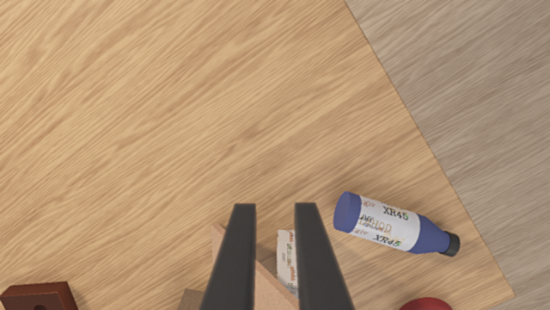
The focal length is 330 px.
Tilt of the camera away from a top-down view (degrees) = 21
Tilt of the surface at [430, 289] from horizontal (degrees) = 0
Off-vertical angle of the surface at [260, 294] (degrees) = 38
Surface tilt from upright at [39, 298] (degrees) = 88
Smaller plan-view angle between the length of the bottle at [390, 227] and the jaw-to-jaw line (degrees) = 19
